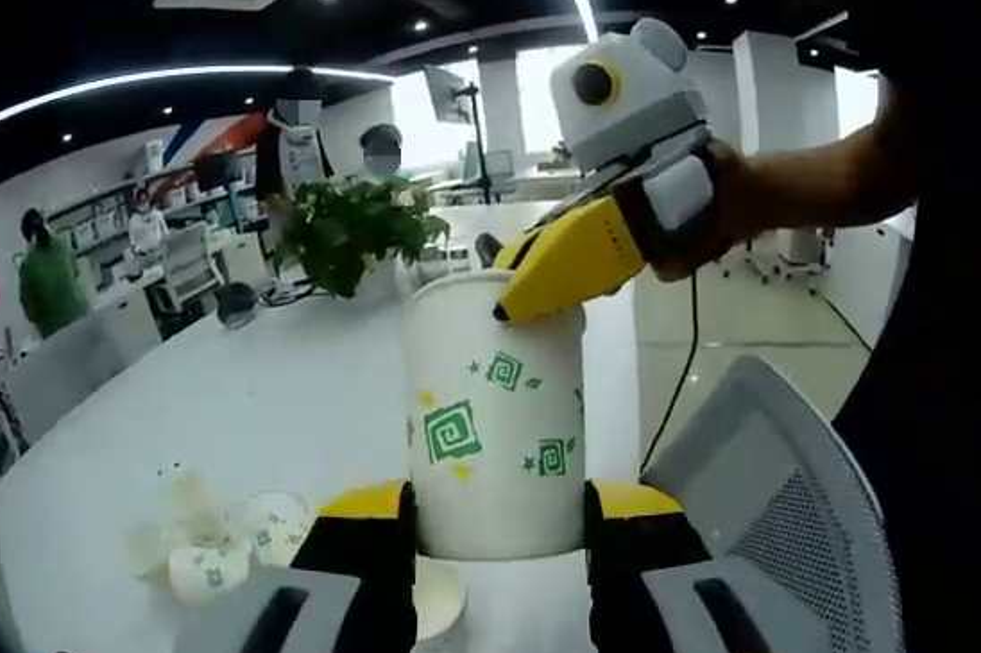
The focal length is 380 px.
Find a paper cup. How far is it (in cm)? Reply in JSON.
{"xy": [496, 449], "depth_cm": 9.3}
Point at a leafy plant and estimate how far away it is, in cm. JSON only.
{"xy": [349, 224], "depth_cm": 71.2}
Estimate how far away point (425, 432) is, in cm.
10.3
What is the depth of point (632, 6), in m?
3.32
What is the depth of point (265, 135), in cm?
135.5
